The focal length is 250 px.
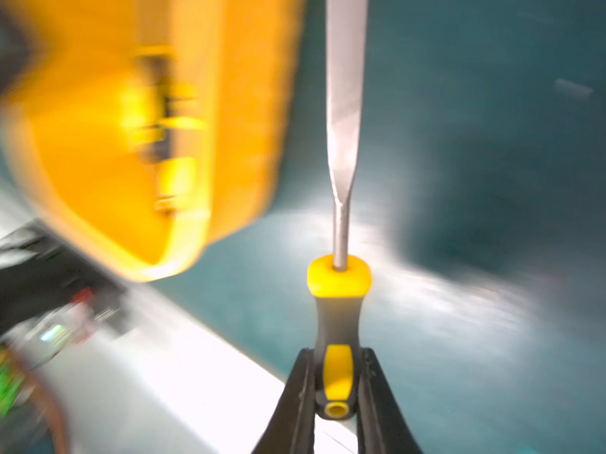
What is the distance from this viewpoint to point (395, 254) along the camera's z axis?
139mm

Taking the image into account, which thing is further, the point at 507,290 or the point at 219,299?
the point at 219,299

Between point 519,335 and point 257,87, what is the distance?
0.169 m

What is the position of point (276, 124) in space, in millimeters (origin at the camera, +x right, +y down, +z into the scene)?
(-15, -58, 156)

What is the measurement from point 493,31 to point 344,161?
0.327 ft

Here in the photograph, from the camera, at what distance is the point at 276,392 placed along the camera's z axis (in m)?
0.207

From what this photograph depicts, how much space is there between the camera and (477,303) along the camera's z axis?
123 mm

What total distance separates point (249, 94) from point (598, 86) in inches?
5.54

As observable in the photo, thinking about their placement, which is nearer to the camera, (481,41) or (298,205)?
(481,41)

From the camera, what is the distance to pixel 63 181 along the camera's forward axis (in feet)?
0.541

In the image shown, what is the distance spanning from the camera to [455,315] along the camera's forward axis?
0.130 metres

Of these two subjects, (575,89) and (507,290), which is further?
(507,290)

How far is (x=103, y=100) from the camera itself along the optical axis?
175 millimetres

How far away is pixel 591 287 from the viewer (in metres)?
0.100

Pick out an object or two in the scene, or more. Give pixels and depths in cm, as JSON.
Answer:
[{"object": "box", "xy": [234, 117], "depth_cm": 11.4}]

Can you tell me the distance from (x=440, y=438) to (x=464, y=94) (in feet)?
0.586

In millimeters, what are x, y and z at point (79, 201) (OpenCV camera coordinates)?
(-133, -14, 164)

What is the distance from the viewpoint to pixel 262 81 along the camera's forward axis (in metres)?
0.124
